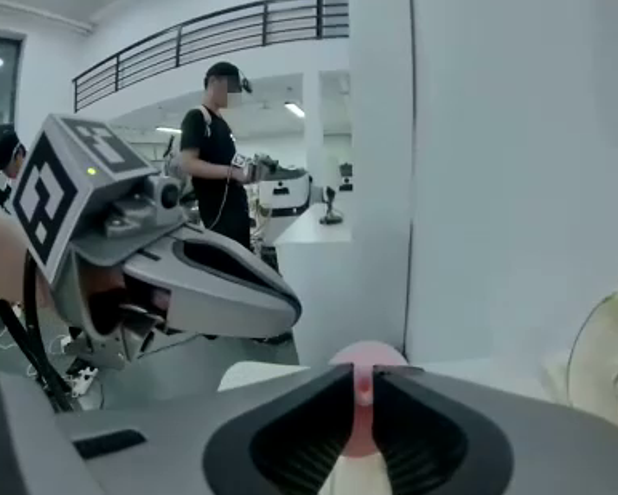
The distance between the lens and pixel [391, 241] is 0.99 m.
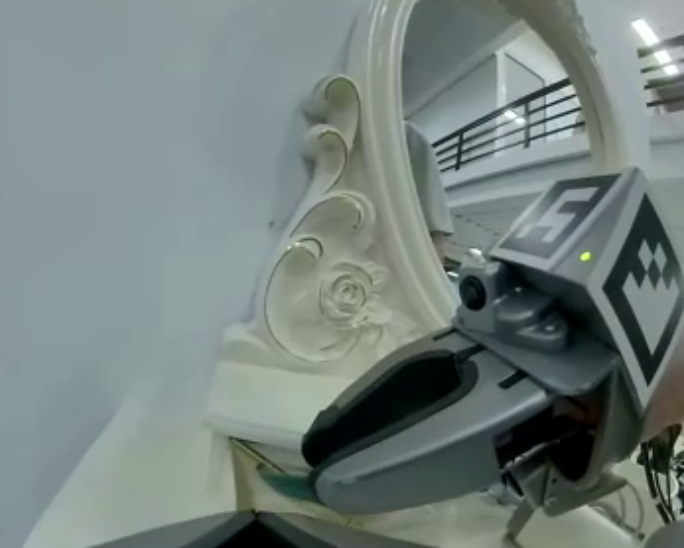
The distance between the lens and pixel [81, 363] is 0.26 m.
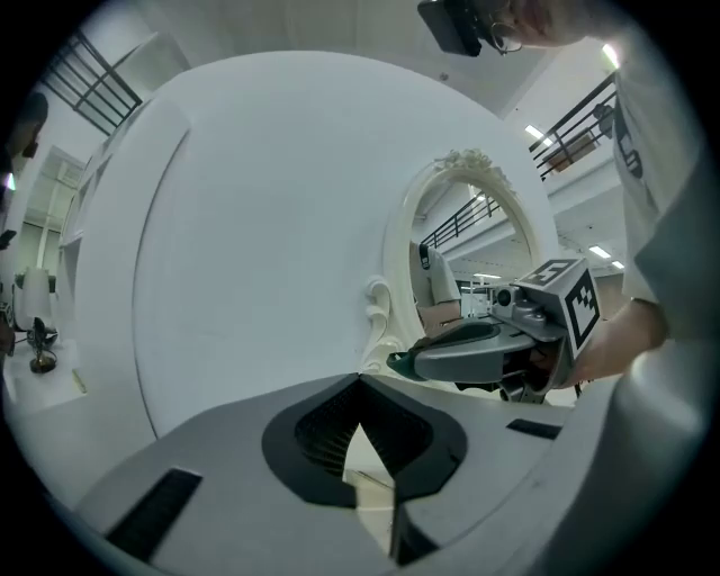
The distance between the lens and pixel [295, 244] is 0.39 m.
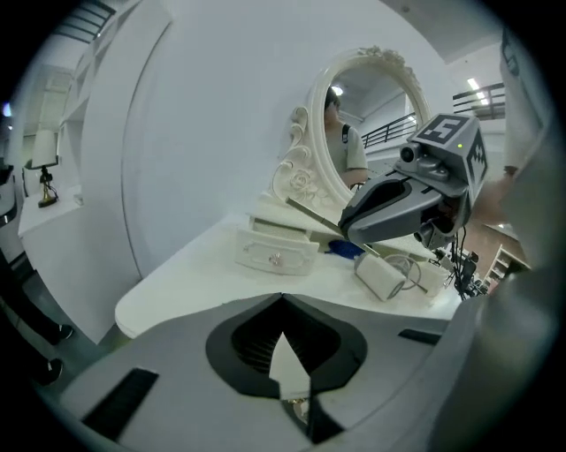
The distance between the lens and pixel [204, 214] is 0.51 m.
